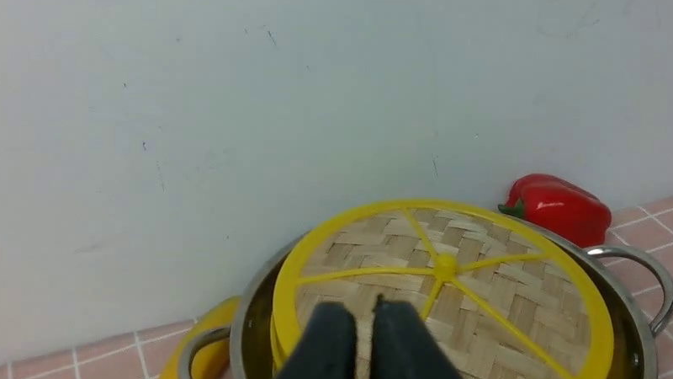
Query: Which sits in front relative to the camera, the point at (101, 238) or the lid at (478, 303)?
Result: lid at (478, 303)
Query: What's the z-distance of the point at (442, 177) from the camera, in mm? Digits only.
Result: 634
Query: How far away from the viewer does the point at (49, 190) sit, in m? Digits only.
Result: 0.510
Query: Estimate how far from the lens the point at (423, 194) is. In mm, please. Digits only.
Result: 636
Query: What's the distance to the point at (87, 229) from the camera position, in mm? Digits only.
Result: 537
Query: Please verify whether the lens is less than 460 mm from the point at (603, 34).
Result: nope
